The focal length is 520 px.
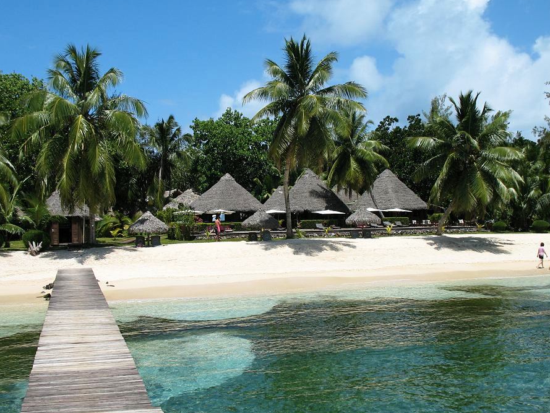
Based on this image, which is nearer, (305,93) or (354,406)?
(354,406)

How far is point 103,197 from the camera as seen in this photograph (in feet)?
77.3

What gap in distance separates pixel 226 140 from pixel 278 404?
4294cm

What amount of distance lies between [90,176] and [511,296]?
17.5 m

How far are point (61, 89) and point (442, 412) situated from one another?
21118 millimetres

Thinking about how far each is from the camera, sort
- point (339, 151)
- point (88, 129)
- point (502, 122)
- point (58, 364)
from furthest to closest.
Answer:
1. point (339, 151)
2. point (502, 122)
3. point (88, 129)
4. point (58, 364)

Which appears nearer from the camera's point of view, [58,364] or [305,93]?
[58,364]

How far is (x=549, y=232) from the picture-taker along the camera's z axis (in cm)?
3486

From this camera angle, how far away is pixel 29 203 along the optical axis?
86.7 feet

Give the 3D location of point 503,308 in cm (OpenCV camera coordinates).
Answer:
(647, 289, 1473)

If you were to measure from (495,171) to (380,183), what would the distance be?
14.8m

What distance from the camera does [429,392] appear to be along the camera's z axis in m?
8.38

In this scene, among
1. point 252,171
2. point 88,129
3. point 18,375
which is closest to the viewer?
point 18,375

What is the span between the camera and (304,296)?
56.2ft

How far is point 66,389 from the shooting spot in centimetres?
605

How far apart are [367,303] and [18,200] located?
20.6 metres

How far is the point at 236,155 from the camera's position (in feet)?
164

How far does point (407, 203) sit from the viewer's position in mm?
39965

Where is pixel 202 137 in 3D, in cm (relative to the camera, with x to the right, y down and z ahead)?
(-714, -676, 5124)

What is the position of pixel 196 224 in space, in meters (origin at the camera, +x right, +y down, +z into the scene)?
(-4.71, 1.08, 31.01)

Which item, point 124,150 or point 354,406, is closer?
point 354,406

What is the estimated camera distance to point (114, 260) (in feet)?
71.4

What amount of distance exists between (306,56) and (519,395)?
68.0 ft
